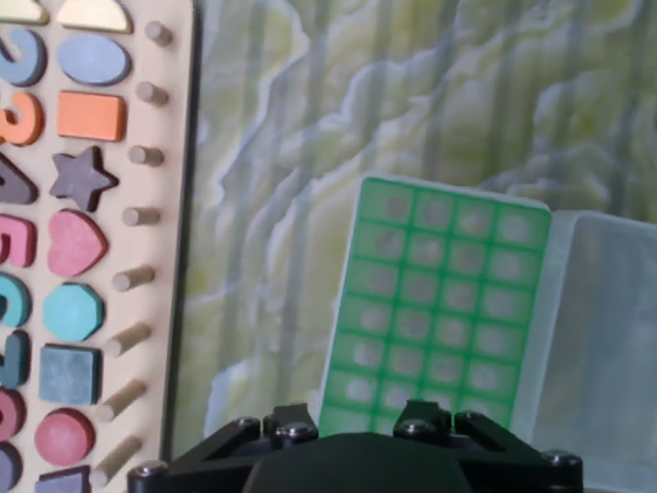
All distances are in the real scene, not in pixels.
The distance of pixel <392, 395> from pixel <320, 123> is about 195 millimetres.
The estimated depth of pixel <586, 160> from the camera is 386 millimetres.
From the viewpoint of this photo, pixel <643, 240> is 386 millimetres away.
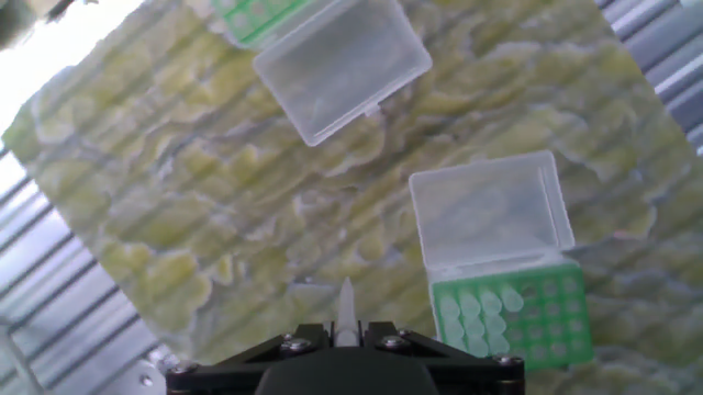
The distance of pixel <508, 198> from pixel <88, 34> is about 491 millimetres.
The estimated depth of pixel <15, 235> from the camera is 591 millimetres.
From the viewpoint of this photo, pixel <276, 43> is 531 millimetres away.
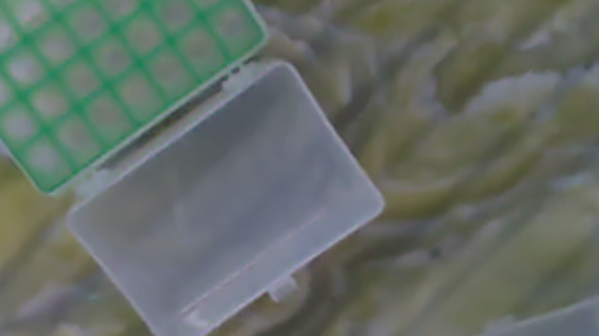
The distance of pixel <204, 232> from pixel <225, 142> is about 55 millimetres.
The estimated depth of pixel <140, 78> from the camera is 421 millimetres.
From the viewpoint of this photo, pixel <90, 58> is 417 millimetres away.
